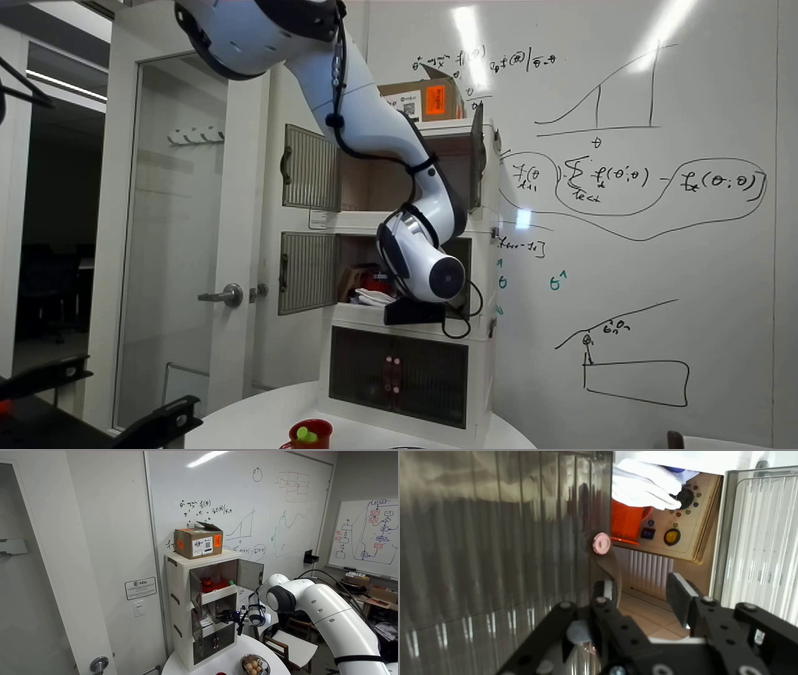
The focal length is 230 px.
Give an estimate of the distance between the red cup at (x=626, y=519) and the wooden board at (x=695, y=528). No need to be exact. -> 84mm
How long would a straight line from the point at (x=472, y=644) to the point at (x=733, y=541) be? No need to be exact. -> 293mm
Determine the distance from the point at (x=543, y=486) to the point at (x=419, y=481). No need to be exact. -> 57mm
